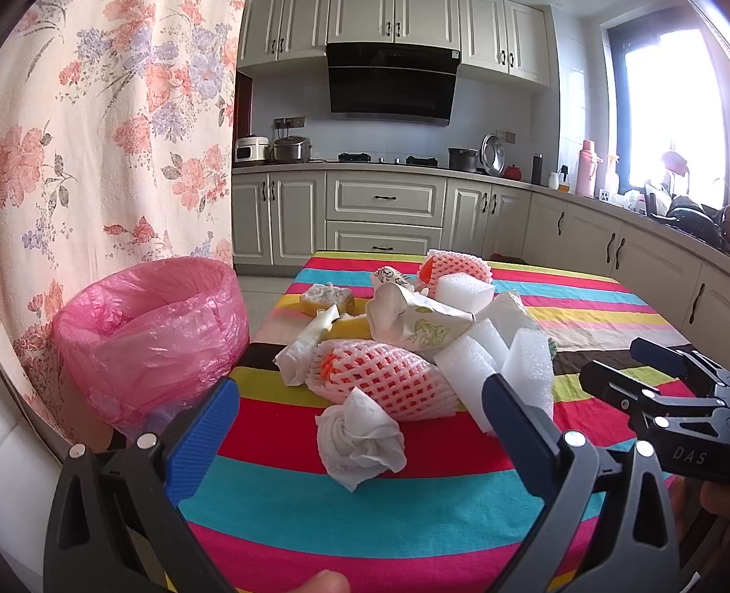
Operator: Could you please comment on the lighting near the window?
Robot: The window is very bright and looks overexposed.
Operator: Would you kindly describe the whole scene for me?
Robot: This is a kitchen with pale cabinets, a dark range hood and a long counter holding pots and other kitchen items. In front is a table with a colourful striped cloth and a pile of crumpled tissue, foam netting and white foam-like pieces. A pink plastic bag stands open beside a floral curtain, and black gripper jaws with blue pads show at the edges.
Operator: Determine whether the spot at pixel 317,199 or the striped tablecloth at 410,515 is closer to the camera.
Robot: The striped tablecloth at 410,515
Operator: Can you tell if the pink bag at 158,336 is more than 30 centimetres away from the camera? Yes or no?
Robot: No
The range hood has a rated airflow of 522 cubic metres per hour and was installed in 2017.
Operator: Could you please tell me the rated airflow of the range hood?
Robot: 522 cubic metres per hour
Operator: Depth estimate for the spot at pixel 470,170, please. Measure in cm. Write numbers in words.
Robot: One hundred sixty-six centimetres
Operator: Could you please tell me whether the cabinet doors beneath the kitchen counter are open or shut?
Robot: They are shut.
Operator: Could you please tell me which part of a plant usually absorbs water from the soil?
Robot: The roots
